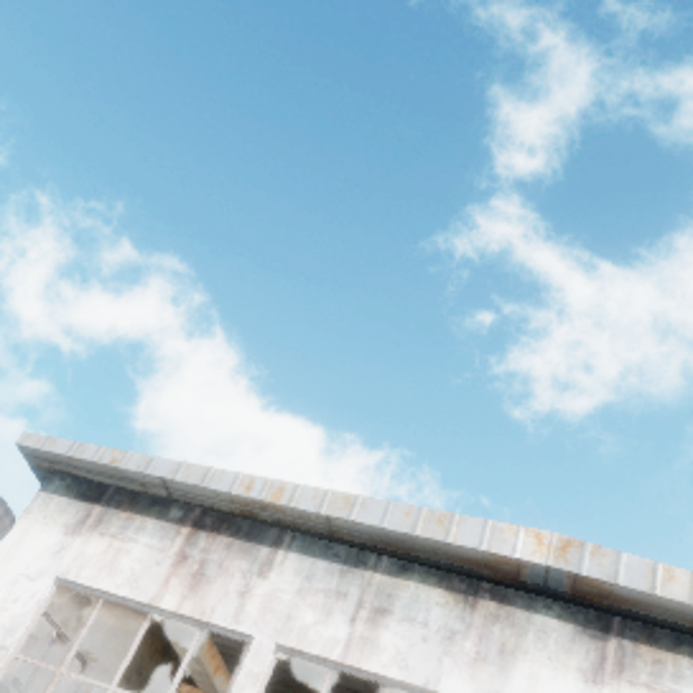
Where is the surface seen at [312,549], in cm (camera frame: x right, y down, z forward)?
(-54, 345, 1387)

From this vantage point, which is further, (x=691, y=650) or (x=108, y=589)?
(x=108, y=589)

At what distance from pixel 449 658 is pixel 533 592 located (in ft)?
5.97

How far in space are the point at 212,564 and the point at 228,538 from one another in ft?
1.68

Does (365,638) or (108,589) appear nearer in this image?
(365,638)

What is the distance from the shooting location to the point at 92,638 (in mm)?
17487

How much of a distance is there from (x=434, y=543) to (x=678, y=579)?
3737 mm

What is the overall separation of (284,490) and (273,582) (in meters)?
1.50

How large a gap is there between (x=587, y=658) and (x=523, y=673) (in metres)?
0.99

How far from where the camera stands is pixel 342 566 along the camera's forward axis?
13.6 m

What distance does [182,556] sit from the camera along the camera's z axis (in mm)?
14057

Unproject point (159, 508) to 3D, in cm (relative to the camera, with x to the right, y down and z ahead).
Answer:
(-331, 292, 1478)

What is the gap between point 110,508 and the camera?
1490cm

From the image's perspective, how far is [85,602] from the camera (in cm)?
1696

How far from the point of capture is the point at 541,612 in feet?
41.6

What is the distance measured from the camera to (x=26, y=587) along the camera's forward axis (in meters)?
14.0

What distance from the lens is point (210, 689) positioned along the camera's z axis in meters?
16.6

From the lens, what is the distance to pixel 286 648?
1285cm

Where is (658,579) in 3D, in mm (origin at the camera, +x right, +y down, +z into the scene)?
(4736, 3535, 12159)

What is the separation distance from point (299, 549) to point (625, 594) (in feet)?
17.4
